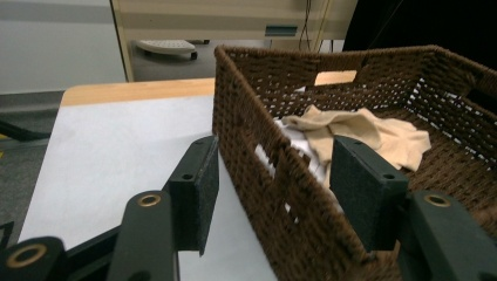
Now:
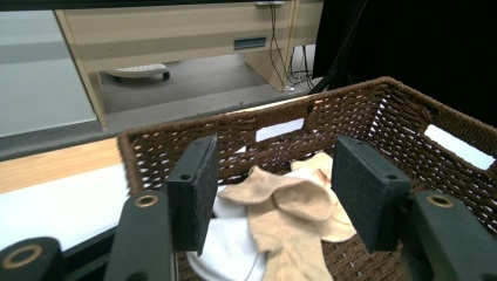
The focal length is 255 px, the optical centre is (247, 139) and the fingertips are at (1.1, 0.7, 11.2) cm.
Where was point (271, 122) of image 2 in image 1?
[330, 67]
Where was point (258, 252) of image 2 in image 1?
[319, 162]
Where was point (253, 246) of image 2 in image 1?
[315, 158]
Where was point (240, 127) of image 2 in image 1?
[306, 65]
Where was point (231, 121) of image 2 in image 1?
[301, 57]
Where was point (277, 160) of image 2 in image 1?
[327, 108]
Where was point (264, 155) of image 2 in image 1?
[319, 98]
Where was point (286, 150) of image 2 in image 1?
[337, 99]
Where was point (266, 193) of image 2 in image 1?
[327, 119]
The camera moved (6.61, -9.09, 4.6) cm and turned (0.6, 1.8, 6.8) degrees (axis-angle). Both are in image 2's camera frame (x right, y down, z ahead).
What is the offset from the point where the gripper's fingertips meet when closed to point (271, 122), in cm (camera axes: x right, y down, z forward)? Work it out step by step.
Match in image 1: (330, 67)
Lens distortion: small
Corrected for the turn = (330, 67) rotated by (-0.6, -1.8, -6.8) degrees = (312, 62)
Disparity in y = 62 - 122 = -60 px
Pixels from centre = 62 - 139 = -77 px
Depth = (focal length × move down - pixels from centre × move ahead) / disparity = (255 × (-9.09) - (-77) × 4.6) / (-60) = (-2317.95 - (-354.2)) / (-60) = -1963.75 / (-60) = 32.7 cm
Right of the camera = (x - centre x) × depth / focal length = (271 - 247) × 32.7 / 255 = 3.1 cm
Down from the camera = (y - centre y) × depth / focal length = (122 - 139) × 32.7 / 255 = -2.2 cm
Offset = (right, down, depth) - fingertips = (3.1, -2.2, 32.7) - (1.1, 0.7, 11.2) = (2.0, -2.9, 21.5) cm
Would the fingertips close on that exact spot? no
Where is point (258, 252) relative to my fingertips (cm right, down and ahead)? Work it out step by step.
Match in image 1: (319, 162)
Lens distortion: small
Corrected for the turn = (319, 162) rotated by (-0.6, -1.8, -6.8) degrees = (313, 156)
Disparity in y = 156 - 252 = -96 px
Pixels from centre = 156 - 139 = 17 px
Depth = (focal length × move down - pixels from centre × move ahead) / disparity = (255 × (-9.09) - 17 × 4.6) / (-96) = (-2317.95 - 78.2) / (-96) = -2396.15 / (-96) = 25.0 cm
Right of the camera = (x - centre x) × depth / focal length = (258 - 247) × 25.0 / 255 = 1.1 cm
Down from the camera = (y - centre y) × depth / focal length = (252 - 139) × 25.0 / 255 = 11.1 cm
Offset = (right, down, depth) - fingertips = (1.1, 11.1, 25.0) - (1.1, 0.7, 11.2) = (0.0, 10.4, 13.8) cm
Would the fingertips close on that exact spot? no
